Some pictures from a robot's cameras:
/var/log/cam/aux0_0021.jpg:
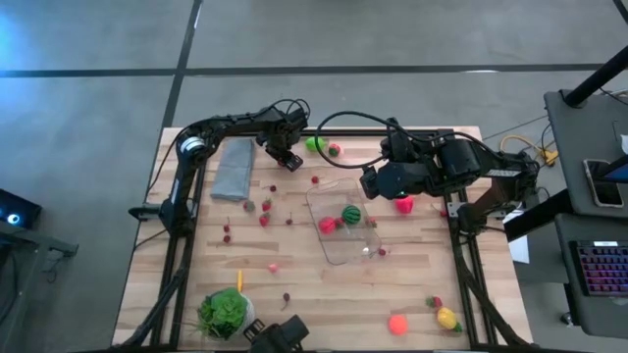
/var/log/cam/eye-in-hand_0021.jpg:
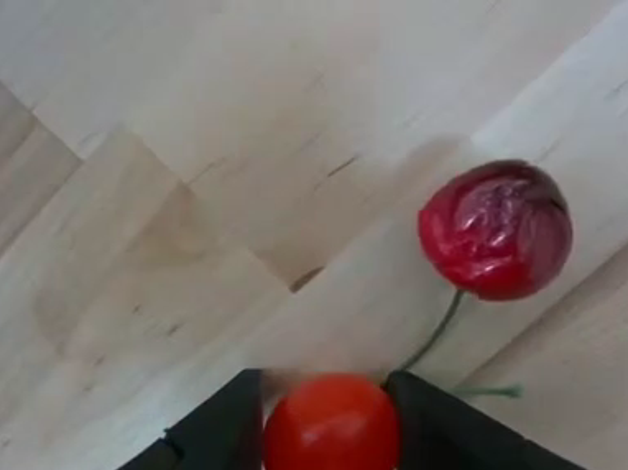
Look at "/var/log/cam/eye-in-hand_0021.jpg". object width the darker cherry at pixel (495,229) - 21 millimetres.
